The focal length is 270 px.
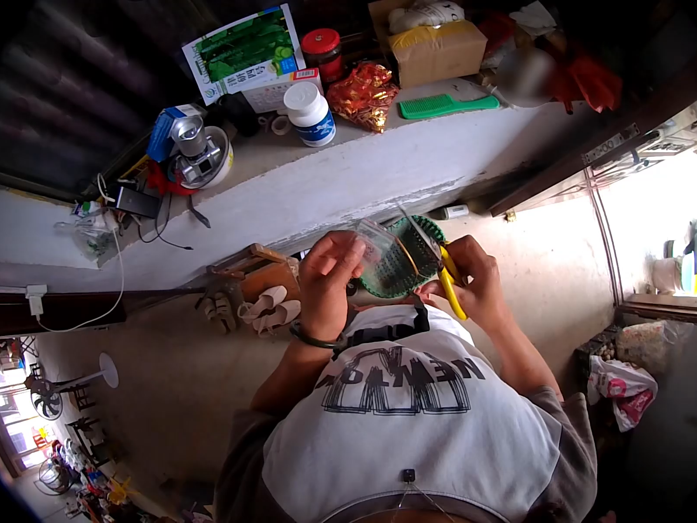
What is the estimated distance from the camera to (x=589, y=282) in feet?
4.318

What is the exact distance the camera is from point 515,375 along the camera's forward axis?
0.318 metres

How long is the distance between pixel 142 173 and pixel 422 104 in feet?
2.252

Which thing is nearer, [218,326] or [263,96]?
[263,96]

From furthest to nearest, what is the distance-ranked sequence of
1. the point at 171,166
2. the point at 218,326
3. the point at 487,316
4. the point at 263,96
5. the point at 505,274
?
the point at 218,326 > the point at 505,274 > the point at 171,166 > the point at 263,96 > the point at 487,316

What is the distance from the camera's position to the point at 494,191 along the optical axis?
1.190 meters

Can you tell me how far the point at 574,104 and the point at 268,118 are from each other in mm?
742

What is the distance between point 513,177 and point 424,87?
0.890m

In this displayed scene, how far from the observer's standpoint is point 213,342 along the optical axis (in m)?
1.599

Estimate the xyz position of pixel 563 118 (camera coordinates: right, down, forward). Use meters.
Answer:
(0.540, -0.360, 0.437)

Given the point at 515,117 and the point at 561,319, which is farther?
the point at 561,319

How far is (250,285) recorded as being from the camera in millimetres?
1231

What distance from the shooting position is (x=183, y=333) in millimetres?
1638

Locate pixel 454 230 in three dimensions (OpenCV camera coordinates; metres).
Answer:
(0.578, -0.170, 1.385)

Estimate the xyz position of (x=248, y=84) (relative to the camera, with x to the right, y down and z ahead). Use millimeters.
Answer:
(-177, -304, 366)

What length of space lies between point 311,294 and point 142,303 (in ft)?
7.028

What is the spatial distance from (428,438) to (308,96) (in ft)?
1.441

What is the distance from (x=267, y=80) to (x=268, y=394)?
1.643 ft

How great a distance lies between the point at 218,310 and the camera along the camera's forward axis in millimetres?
1533

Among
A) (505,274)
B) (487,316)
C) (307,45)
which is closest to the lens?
(487,316)

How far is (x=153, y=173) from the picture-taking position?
1.652 feet

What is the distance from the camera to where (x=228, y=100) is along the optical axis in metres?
0.368

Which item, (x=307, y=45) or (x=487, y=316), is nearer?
(x=487, y=316)
